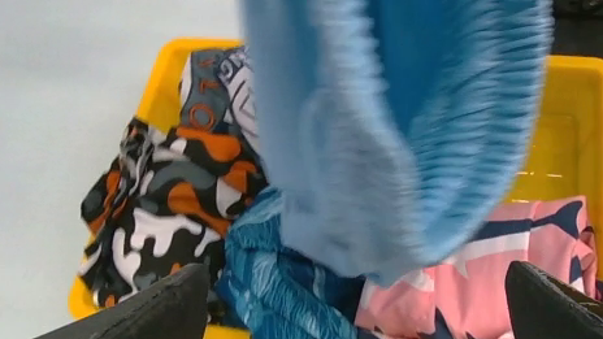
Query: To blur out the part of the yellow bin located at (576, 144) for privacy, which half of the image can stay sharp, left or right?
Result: left
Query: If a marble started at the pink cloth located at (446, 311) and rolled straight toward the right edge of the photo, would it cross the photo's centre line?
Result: no
